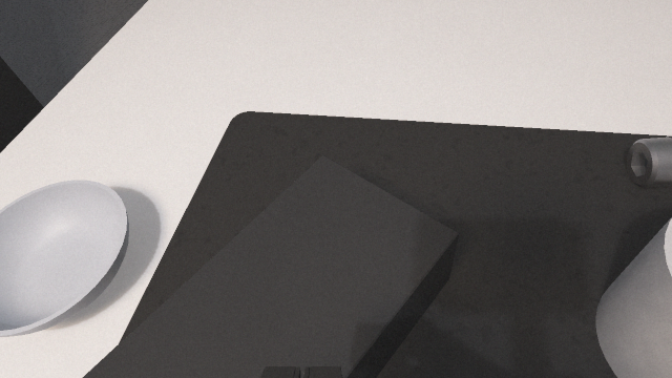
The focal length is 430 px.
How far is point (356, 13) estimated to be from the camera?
0.45 meters

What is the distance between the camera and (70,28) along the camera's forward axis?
232.3 cm

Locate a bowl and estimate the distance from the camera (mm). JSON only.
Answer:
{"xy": [58, 253], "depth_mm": 297}

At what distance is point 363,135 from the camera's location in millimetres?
336

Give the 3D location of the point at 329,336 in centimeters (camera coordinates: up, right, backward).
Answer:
(-6.5, -0.3, -18.9)

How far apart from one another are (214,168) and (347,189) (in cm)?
14.0

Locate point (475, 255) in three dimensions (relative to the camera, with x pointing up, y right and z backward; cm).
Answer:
(-4.1, 8.6, -26.2)

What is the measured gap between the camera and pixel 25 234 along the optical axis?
11.71 inches

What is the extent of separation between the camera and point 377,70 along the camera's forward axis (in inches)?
15.19

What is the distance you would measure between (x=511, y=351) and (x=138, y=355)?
0.19 m

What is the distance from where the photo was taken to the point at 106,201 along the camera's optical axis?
296 mm

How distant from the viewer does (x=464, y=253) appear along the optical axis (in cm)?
26.4

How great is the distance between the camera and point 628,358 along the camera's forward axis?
7.89 inches

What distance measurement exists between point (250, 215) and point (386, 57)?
202mm

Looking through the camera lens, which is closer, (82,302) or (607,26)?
(82,302)

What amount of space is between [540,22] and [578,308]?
0.932ft

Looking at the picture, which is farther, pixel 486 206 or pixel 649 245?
pixel 486 206

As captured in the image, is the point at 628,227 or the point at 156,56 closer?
the point at 628,227
